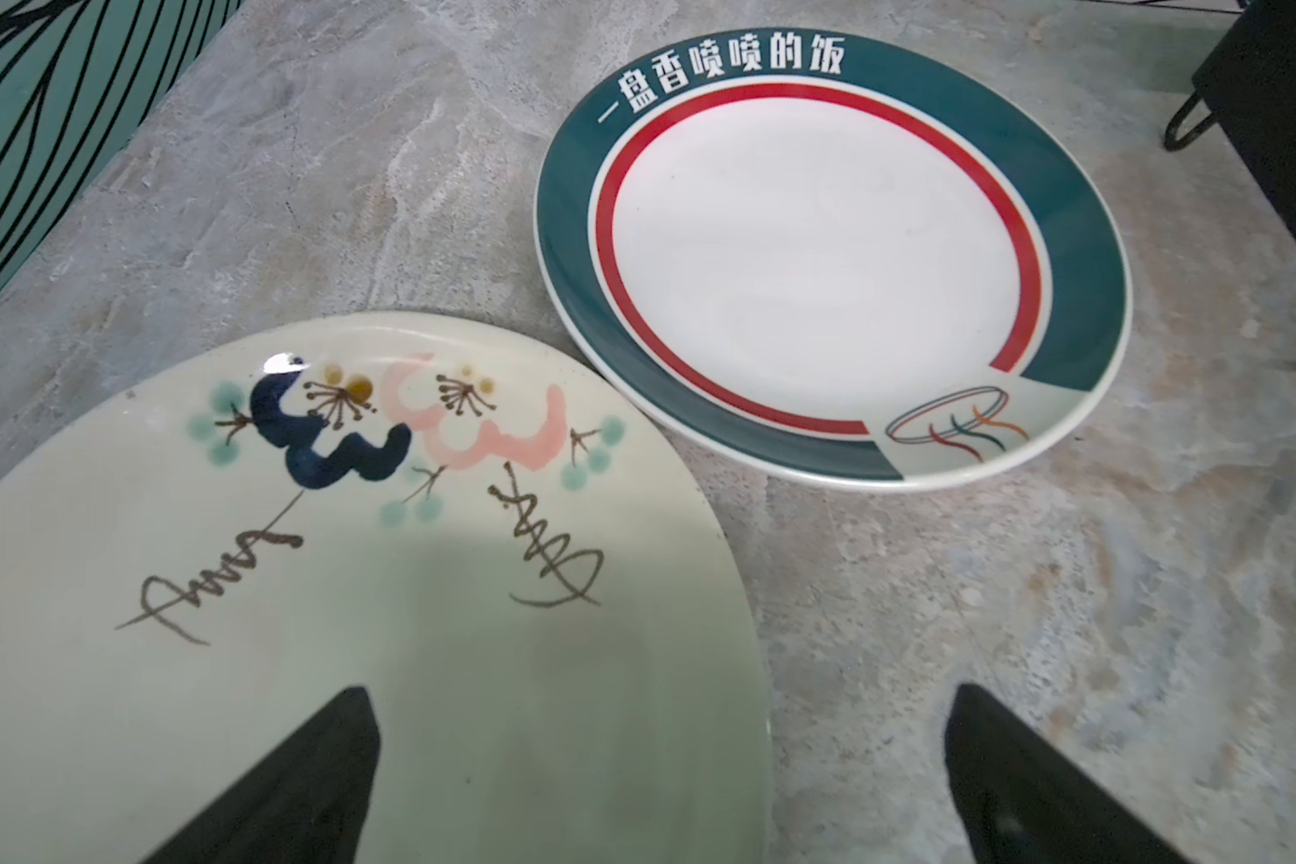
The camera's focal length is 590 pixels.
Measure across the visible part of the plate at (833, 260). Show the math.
Physical size ≈ 19.1 cm
Opposite edges: (550, 148), (1115, 369)
Size in the image = √((1115 - 550)² + (369 - 148)²) = 607 px
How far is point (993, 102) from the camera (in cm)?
23.3
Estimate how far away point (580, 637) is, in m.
0.15
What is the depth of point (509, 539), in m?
0.16
